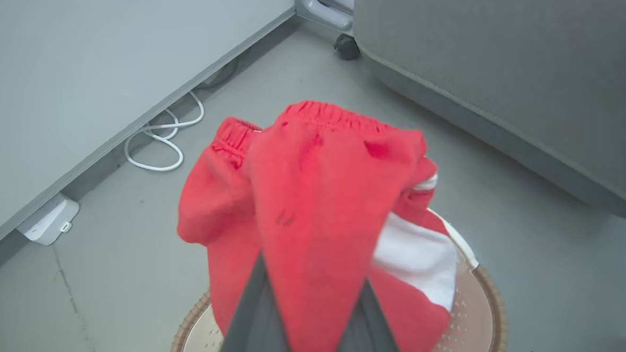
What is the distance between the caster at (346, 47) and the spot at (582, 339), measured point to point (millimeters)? 644
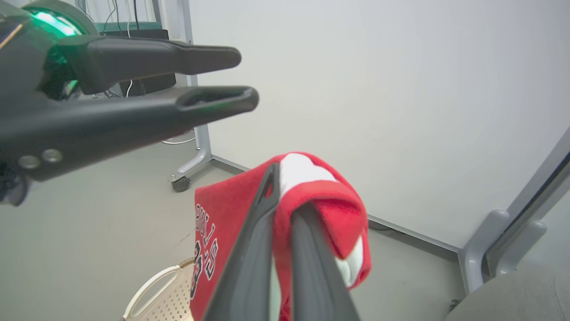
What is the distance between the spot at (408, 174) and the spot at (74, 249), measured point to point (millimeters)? 967
